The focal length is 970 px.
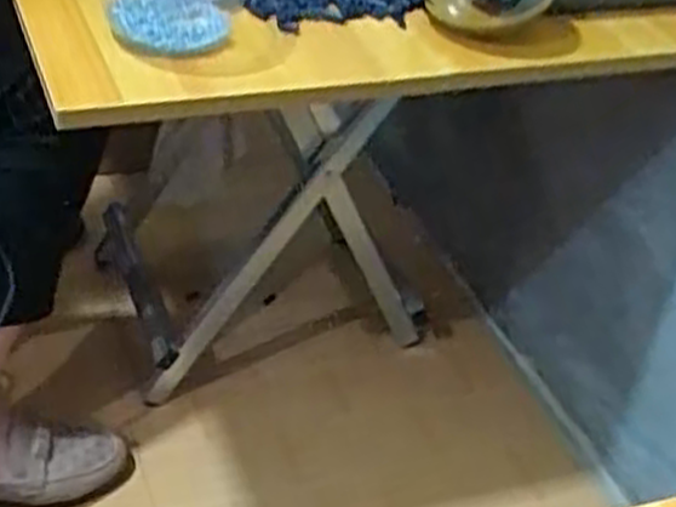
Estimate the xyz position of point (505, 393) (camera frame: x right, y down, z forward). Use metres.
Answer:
(0.206, 0.176, 1.234)

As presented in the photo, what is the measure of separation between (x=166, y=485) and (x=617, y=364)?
0.55m

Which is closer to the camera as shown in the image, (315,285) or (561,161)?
(561,161)

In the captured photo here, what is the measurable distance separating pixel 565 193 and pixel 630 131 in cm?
10.7

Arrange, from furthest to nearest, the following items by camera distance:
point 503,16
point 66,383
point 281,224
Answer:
1. point 66,383
2. point 281,224
3. point 503,16

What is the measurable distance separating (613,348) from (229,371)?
455mm

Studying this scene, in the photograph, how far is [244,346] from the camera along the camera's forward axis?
1.26 meters

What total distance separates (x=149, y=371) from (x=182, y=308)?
199 millimetres

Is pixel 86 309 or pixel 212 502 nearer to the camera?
pixel 212 502

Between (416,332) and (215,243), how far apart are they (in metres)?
0.30

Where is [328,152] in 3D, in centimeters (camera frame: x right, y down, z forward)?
(-1.1, -9.9, 97.7)

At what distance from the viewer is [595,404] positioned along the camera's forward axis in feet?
4.02

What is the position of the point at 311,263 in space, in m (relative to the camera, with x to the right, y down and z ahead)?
(-0.037, 0.015, 1.329)

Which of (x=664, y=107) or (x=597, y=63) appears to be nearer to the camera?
(x=597, y=63)

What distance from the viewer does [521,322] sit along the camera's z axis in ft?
4.12

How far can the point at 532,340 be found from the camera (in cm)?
125.8

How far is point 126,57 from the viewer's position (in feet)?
2.34

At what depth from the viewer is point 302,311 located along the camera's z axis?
4.302 ft

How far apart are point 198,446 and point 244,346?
20.3 centimetres

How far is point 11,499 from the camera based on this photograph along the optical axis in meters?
0.94

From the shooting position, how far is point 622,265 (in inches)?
44.74

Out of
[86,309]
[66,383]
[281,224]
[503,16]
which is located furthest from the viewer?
[86,309]

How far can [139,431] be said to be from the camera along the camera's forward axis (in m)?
1.12
